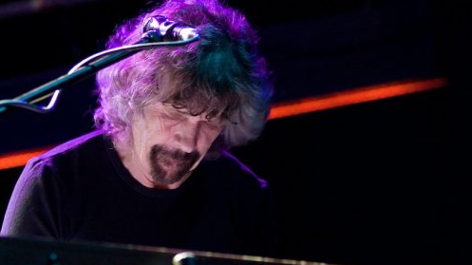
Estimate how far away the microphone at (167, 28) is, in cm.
391.4
